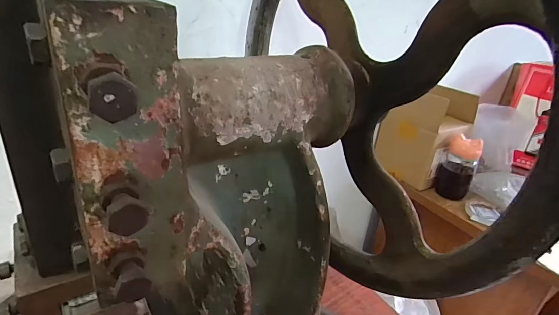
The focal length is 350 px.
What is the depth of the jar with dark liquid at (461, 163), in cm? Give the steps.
Endpoints: (469, 138), (446, 199)
Real size ≈ 15.1 cm
Size in pixels = √((469 - 446)² + (199 - 138)²) = 65 px
Distance from the camera = focal length · real size / size in pixels = 350 · 15.1 / 65 = 81.3 cm
